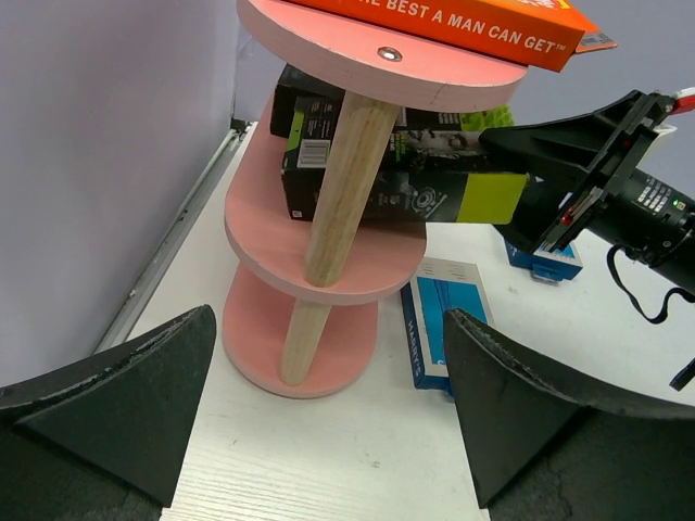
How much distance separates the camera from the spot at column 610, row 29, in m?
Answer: 0.615 m.
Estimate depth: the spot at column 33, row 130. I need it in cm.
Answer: 29.2 cm.
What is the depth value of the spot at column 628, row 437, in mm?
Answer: 53 mm.
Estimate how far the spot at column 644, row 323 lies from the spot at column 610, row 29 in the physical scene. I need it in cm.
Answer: 45.1 cm.
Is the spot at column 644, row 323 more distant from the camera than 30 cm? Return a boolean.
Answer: True
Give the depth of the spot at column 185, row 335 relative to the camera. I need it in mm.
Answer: 119 mm.
